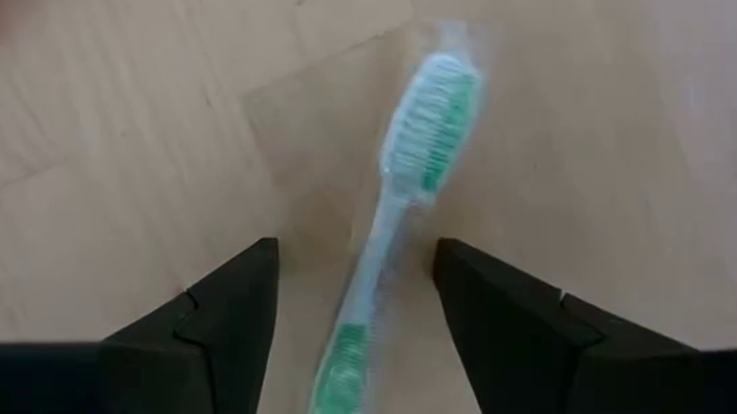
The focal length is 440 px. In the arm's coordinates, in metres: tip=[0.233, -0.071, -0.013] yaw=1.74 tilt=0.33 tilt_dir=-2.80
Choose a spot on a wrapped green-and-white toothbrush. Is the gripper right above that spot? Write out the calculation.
Wrapped green-and-white toothbrush: at (423, 123)
Spot straight below the gripper: (357, 254)
Gap right in the image: about 0.014 m
Gap up in the image: about 0.031 m
Image right, in the arm's axes = (cos(yaw), sin(yaw)) = (cos(1.74), sin(1.74)) = (-0.168, 0.986)
Image up, in the arm's axes = (-sin(yaw), cos(yaw)) = (-0.986, -0.168)
Move = gap right * image right + gap up * image up = 0.014 * (-0.168, 0.986) + 0.031 * (-0.986, -0.168) = (-0.033, 0.009) m
Target = tip + move = (0.233, -0.071) + (-0.033, 0.009) = (0.200, -0.062) m
Distance to move = sqrt((-0.033)^2 + 0.009^2) = 0.034 m
Lined up (within 0.02 m)? 0.034 >= 0.02, so no
